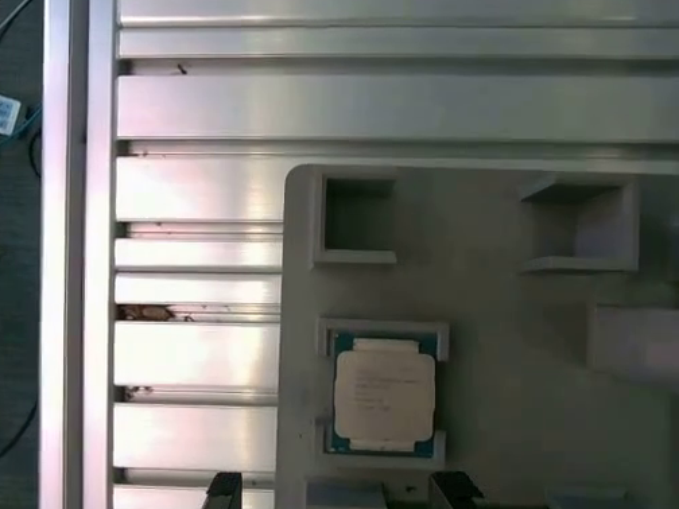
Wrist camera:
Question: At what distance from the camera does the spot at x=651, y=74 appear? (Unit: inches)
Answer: 10.4 inches.

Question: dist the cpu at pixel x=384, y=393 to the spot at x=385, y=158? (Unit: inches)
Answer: 4.3 inches.

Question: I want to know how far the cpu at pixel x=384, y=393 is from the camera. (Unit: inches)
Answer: 9.1 inches.

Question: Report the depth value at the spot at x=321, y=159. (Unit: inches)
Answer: 10.2 inches.

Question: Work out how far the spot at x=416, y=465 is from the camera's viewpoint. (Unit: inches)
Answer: 9.1 inches.

